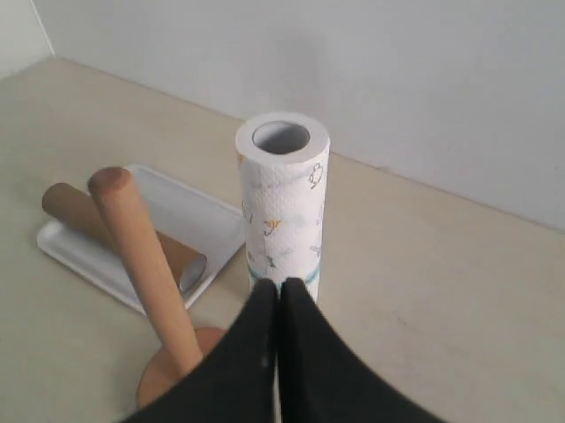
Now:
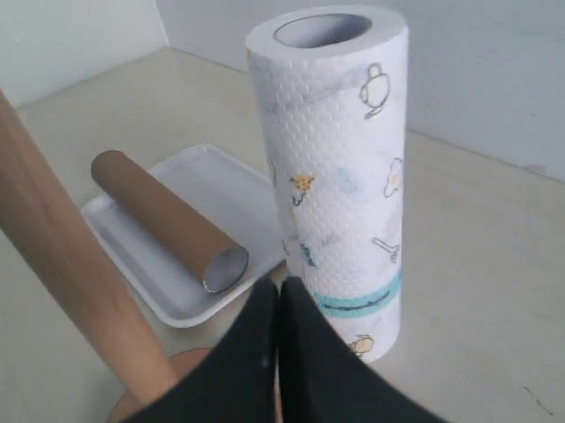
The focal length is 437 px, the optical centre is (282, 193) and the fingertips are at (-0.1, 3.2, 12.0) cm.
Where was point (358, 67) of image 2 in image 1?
[309, 167]
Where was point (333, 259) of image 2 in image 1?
[287, 261]
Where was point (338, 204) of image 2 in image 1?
[293, 233]
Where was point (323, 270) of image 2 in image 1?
[280, 268]
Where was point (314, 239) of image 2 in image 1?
[276, 252]
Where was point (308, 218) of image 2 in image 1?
[273, 241]
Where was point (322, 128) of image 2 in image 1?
[288, 196]
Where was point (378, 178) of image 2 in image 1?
[314, 215]
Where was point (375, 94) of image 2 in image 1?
[316, 177]
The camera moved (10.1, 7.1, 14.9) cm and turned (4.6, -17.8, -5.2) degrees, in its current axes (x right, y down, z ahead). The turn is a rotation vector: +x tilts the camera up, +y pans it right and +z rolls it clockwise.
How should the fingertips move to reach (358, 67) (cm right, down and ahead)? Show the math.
In image 1: (309, 167)
Lens distortion: small
With the camera's turn undone = (309, 167) rotated by (-4.6, 17.8, 5.2) degrees = (453, 211)
Parallax in y = 211 - 67 = 144 px
Pixels from centre = 211 - 193 = 18 px
Depth = (focal length * move down - pixels from centre * move ahead) / parallax = (437 * 7.1 - 18 * 14.9) / 144 = (3102.7 - 268.2) / 144 = 2834.5 / 144 = 19.7 cm
Right of the camera = (x - centre x) * depth / focal length = (358 - 282) * 19.7 / 437 = 3.4 cm
Down from the camera = (y - centre y) * depth / focal length = (67 - 193) * 19.7 / 437 = -5.7 cm
From the fingertips = (right, down, depth) - fingertips = (3.4, -5.7, 19.7) - (-0.1, 3.2, 12.0) = (3.5, -8.9, 7.7) cm
Is that point where the fingertips would close? no
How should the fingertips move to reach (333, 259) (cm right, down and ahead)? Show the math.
In image 1: (287, 261)
Lens distortion: small
With the camera's turn undone = (287, 261) rotated by (-4.6, 17.8, 5.2) degrees = (420, 309)
Parallax in x = 420 - 333 = 87 px
Pixels from centre = 420 - 282 = 138 px
Depth = (focal length * move right - pixels from centre * move ahead) / parallax = (437 * 10.1 - 138 * 14.9) / 87 = (4413.7 - 2056.2) / 87 = 2357.5 / 87 = 27.1 cm
Right of the camera = (x - centre x) * depth / focal length = (333 - 282) * 27.1 / 437 = 3.2 cm
Down from the camera = (y - centre y) * depth / focal length = (259 - 193) * 27.1 / 437 = 4.1 cm
From the fingertips = (right, down, depth) - fingertips = (3.2, 4.1, 27.1) - (-0.1, 3.2, 12.0) = (3.3, 0.9, 15.1) cm
Is that point where the fingertips would close? no
